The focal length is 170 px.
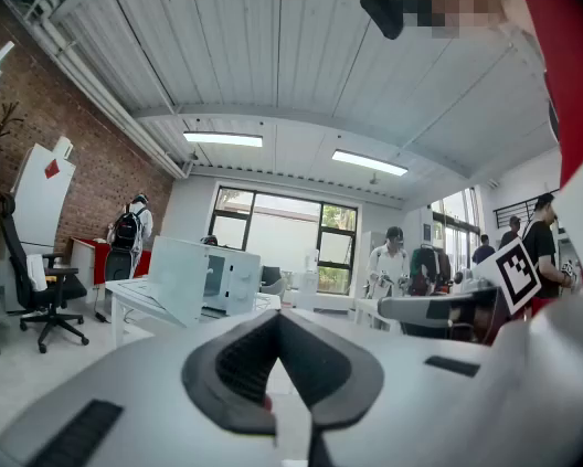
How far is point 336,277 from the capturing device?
12.578ft

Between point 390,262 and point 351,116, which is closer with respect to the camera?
point 390,262

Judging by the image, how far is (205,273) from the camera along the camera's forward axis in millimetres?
424

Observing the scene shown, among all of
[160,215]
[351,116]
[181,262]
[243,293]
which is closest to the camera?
[181,262]

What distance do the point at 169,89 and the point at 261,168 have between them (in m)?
2.208

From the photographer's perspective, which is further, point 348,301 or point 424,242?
point 424,242

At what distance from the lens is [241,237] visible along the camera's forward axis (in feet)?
11.811

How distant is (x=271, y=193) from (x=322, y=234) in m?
1.546

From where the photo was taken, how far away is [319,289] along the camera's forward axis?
3746 millimetres

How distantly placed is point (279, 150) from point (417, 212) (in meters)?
4.032

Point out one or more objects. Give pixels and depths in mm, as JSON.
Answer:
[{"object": "microwave", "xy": [216, 276], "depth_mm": 588}]

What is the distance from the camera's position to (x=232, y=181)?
3.529 m

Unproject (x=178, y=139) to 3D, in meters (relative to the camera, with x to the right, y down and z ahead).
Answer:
(-2.032, -1.723, 2.384)

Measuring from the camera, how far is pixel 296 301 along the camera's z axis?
117.25 inches

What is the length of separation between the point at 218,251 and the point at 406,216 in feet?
15.689

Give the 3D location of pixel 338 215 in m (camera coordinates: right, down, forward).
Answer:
(1.136, -0.424, 3.966)

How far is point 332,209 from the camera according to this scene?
396.4 centimetres

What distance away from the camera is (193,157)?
235.1 cm
